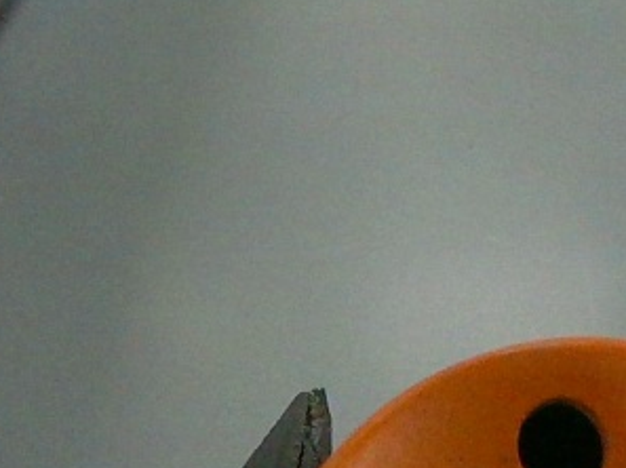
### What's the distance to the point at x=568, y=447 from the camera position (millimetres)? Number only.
71

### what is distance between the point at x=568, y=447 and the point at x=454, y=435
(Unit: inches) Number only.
0.4

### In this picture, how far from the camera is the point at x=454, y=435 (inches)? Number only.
2.8

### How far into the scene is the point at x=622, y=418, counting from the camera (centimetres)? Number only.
6.9

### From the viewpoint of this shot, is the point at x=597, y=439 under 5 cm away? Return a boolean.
false

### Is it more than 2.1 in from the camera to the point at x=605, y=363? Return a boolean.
true

